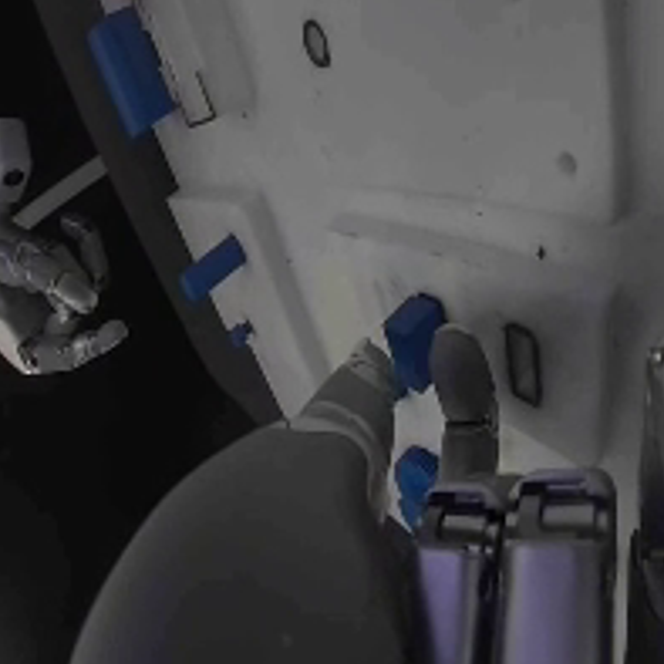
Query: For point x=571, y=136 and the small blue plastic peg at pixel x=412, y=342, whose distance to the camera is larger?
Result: small blue plastic peg at pixel x=412, y=342
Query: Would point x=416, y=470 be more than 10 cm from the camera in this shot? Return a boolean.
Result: true
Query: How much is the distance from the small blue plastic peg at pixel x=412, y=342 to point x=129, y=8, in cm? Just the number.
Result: 23.4
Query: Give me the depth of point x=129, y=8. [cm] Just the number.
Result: 23.9
